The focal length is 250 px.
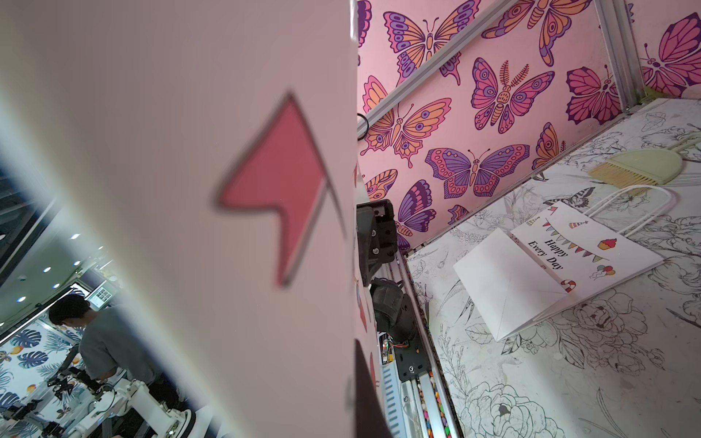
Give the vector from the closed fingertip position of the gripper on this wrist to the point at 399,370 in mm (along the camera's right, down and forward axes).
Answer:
(117, 258, 428)

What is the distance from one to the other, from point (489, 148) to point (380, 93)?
35.3 cm

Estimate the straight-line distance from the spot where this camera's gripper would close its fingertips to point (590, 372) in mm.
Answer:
456

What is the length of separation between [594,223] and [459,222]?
31.6 centimetres

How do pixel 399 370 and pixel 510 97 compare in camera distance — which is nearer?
pixel 399 370

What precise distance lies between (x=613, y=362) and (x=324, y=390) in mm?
484

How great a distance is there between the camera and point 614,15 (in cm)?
56.9

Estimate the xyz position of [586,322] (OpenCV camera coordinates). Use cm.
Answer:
(38.2, 15.8, 38.7)

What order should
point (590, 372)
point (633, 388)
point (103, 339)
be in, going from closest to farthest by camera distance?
point (633, 388)
point (590, 372)
point (103, 339)

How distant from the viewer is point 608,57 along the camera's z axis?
0.618 metres

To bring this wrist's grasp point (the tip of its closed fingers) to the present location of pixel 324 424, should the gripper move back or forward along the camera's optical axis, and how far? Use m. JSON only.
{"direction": "back", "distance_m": 0.034}

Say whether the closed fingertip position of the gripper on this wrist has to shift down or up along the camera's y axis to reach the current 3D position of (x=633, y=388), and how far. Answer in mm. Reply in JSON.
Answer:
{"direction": "down", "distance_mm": 155}

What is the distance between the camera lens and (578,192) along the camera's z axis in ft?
1.794

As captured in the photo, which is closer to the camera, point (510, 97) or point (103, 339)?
point (510, 97)

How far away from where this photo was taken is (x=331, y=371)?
77 mm

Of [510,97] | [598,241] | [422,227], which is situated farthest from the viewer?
[422,227]

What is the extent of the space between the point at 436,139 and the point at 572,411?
1.926 feet

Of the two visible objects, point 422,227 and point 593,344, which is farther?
point 422,227

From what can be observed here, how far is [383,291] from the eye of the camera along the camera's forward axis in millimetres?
530

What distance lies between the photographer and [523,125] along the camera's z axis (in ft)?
2.260

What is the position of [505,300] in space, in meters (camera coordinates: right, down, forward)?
(0.314, 0.156, 0.479)

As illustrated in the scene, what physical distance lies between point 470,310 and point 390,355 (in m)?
0.200

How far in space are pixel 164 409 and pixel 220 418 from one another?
1010 mm

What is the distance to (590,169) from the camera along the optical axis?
0.557 metres

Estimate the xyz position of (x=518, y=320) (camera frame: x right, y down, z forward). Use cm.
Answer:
(31.2, 17.7, 44.1)

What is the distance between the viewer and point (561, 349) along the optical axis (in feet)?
1.262

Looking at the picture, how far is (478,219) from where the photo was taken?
2.263ft
